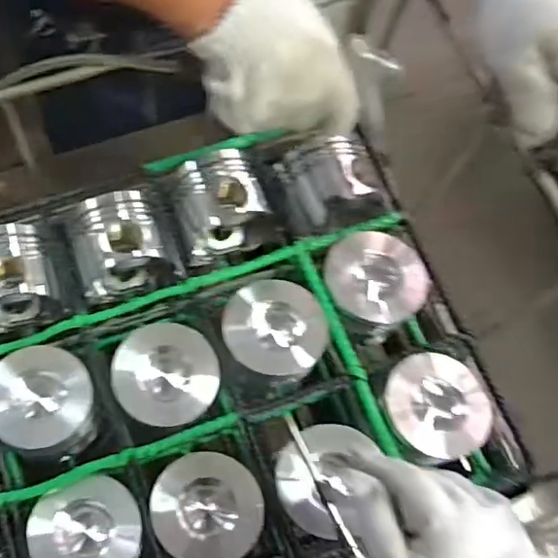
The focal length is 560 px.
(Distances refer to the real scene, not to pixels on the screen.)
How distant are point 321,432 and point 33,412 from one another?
30.9cm

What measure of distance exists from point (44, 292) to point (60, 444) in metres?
0.172

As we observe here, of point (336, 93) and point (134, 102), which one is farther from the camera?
point (134, 102)

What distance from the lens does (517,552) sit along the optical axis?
0.362 m

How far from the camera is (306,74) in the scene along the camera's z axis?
1.513 ft

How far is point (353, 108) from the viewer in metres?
0.512

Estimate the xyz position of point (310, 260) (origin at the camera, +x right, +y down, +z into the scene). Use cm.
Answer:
(3.1, -1.8, 64.8)

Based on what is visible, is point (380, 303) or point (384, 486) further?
point (380, 303)

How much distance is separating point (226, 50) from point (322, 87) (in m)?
0.082

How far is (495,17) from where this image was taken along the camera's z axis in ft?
1.628

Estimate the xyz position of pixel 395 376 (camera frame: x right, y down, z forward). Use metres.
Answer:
(0.120, 0.108, 0.623)

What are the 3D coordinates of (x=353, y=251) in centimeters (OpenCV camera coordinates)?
(7.9, -2.7, 66.9)

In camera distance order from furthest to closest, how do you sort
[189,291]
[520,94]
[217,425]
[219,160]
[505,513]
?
[219,160]
[189,291]
[217,425]
[520,94]
[505,513]

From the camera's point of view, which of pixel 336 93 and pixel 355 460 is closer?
pixel 355 460

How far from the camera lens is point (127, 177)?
2.402 feet

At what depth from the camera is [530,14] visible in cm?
47.1

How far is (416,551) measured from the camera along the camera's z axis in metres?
0.355

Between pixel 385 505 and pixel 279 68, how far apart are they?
32.3 centimetres

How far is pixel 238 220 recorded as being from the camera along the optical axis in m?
0.664

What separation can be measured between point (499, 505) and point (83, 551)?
0.377m

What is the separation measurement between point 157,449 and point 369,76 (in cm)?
38.3

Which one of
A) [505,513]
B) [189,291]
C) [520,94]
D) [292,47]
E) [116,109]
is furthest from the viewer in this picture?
[116,109]

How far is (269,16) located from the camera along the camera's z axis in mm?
440
